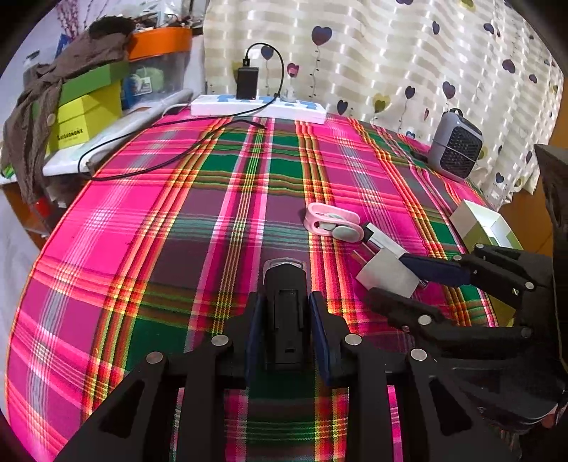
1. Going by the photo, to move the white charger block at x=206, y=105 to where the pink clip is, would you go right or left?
Right.
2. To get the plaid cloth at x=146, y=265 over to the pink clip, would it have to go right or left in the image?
Right.
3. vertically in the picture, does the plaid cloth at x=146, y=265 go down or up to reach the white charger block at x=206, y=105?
Up.
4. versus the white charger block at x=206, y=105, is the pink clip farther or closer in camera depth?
Closer.
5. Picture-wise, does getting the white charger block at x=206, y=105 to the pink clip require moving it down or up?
Down.
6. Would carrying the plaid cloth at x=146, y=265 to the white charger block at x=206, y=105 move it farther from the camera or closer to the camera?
Farther.
